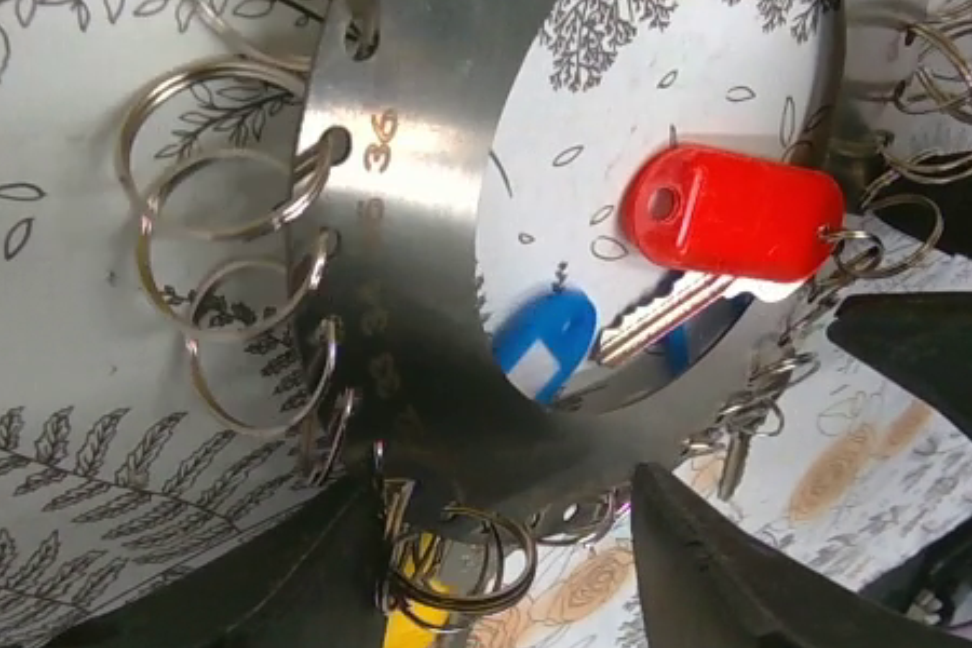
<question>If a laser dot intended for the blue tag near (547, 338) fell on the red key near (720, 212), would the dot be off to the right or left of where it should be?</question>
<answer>right</answer>
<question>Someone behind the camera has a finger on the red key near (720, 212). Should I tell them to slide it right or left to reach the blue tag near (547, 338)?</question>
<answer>left</answer>
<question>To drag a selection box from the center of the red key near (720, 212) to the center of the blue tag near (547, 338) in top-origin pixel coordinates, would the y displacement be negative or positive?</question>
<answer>positive</answer>
